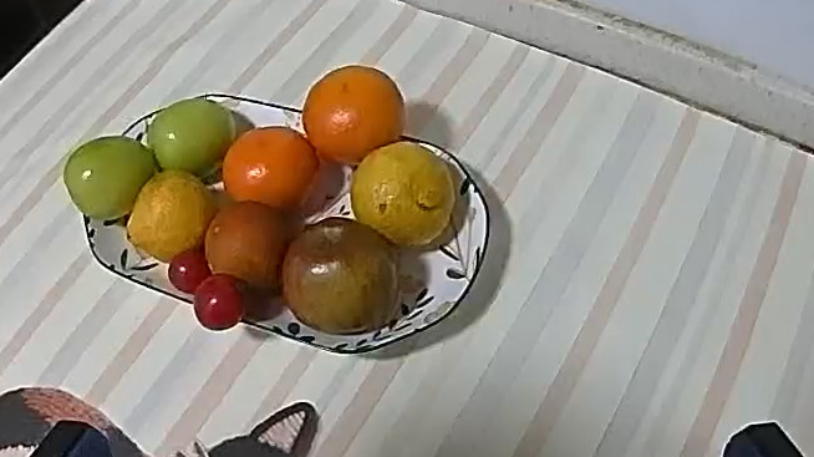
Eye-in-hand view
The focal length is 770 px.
The brown fruit at x=340, y=274: how wide? 6.3 cm
What's the distance from my viewpoint to the oval patterned plate? 46.1 cm
depth from camera for the brown fruit at x=340, y=274 41.1 cm
How long would a straight line from the oval patterned plate at x=436, y=280 to the brown fruit at x=340, y=274 be? 7.3 cm
